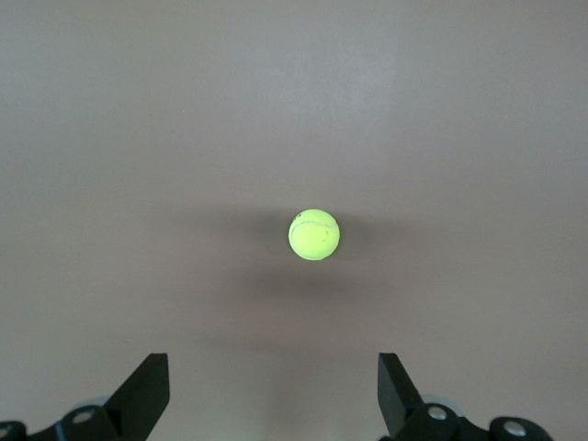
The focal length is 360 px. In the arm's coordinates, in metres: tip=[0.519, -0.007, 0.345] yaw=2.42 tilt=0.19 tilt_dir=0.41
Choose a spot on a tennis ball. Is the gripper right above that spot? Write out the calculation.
Tennis ball: at (313, 234)
Where the gripper would land: (307, 212)
Error right in the image ≈ 0.008 m
Error up in the image ≈ -0.025 m
Image right, in the arm's axes = (cos(yaw), sin(yaw)) = (cos(2.42), sin(2.42)) = (-0.751, 0.661)
Image up, in the arm's axes = (-sin(yaw), cos(yaw)) = (-0.661, -0.751)
Move = error right · image right + error up · image up = 0.008 · (-0.751, 0.661) + (-0.025) · (-0.661, -0.751) = (0.011, 0.024) m
Target = tip + move = (0.519, -0.007) + (0.011, 0.024) = (0.530, 0.017) m
Distance to move = √(0.011² + 0.024²) = 0.026 m
Lined up (within 0.02 m)? 0.026 ≥ 0.02, so no
